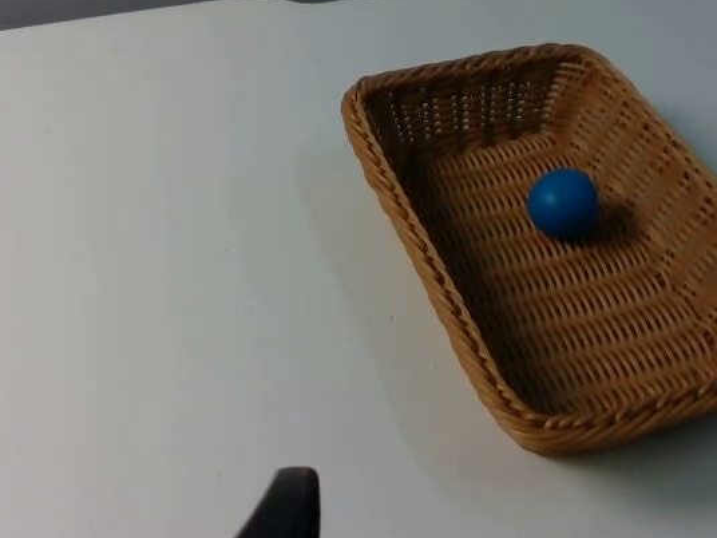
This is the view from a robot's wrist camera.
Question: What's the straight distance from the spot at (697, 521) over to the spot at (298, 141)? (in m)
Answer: 0.37

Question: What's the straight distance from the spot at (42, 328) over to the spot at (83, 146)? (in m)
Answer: 0.17

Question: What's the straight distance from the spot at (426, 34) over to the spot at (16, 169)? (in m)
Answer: 0.36

